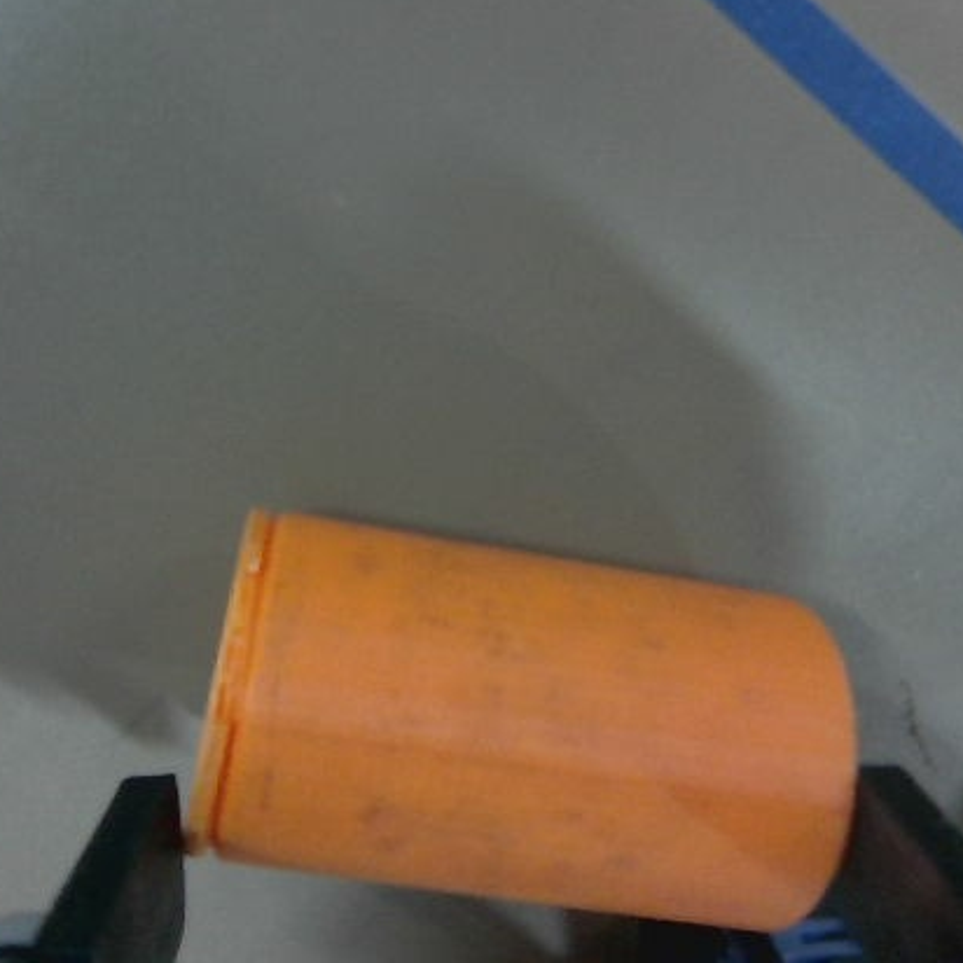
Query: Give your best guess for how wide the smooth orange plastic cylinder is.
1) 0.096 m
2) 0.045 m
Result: 2
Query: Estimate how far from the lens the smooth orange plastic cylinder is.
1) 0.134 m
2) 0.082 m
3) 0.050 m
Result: 1
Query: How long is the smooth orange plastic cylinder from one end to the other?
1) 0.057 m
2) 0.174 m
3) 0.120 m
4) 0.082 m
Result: 4
